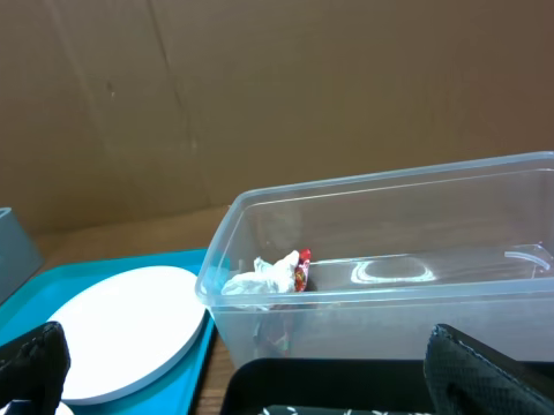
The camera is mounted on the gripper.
The separation between the fingertips and the white plate at (130,318) measures 14.0 inches.
